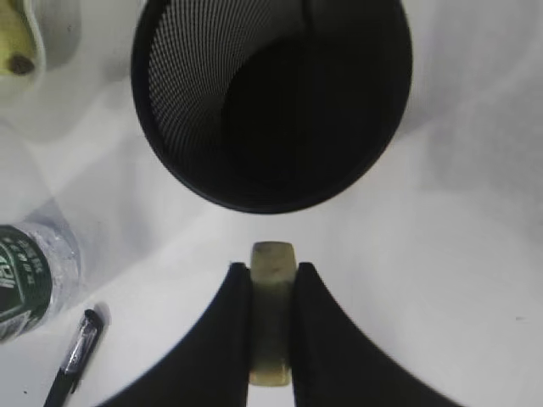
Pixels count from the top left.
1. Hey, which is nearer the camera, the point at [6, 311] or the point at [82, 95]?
the point at [6, 311]
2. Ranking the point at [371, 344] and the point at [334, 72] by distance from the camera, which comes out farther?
the point at [334, 72]
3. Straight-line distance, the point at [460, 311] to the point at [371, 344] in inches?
6.3 in
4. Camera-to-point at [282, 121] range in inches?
8.7 in
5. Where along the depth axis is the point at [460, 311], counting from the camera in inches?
8.4 in
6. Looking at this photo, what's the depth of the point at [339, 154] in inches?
8.5 in
